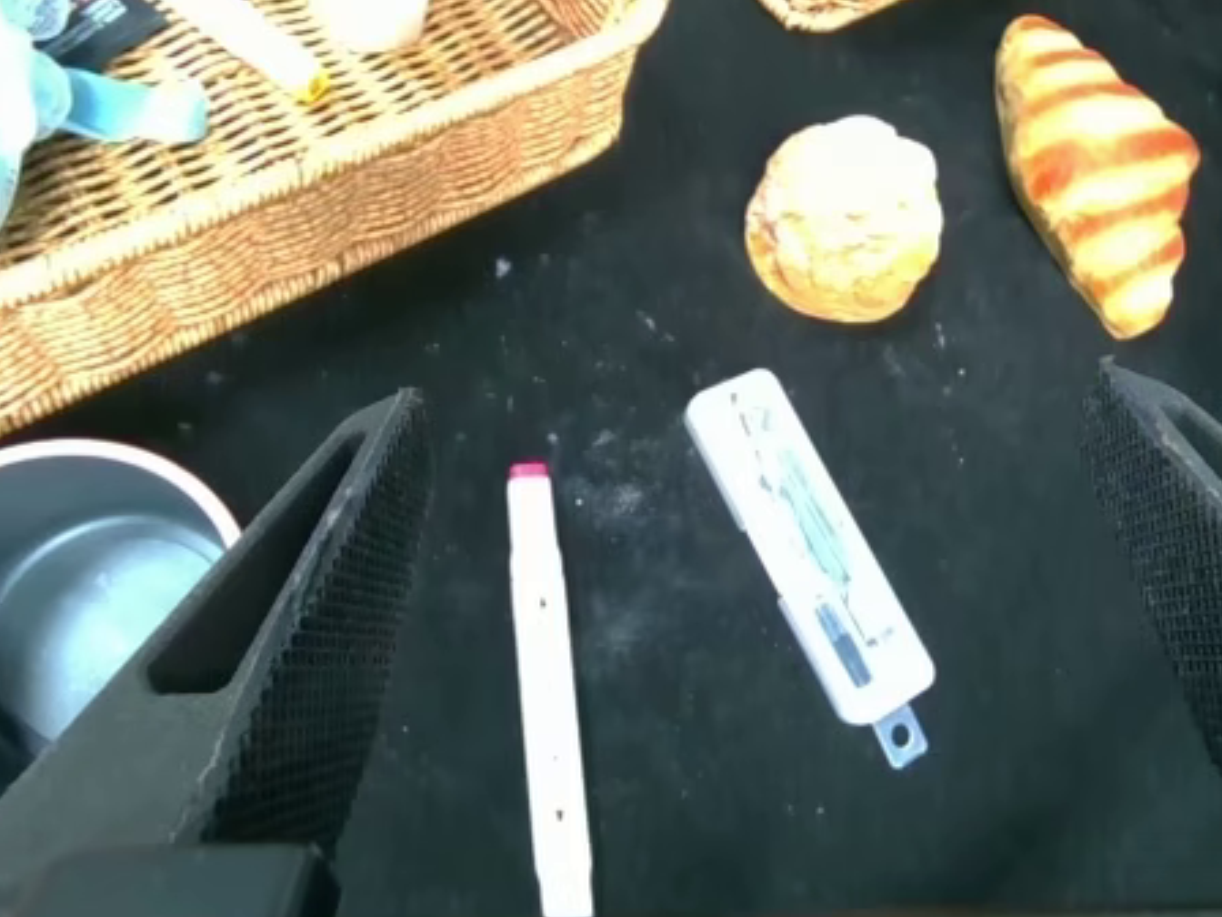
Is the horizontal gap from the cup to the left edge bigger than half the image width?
No.

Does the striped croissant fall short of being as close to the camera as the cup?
Yes.

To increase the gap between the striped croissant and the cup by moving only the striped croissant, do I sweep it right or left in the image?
Right.

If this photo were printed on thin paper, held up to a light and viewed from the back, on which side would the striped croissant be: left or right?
Left.

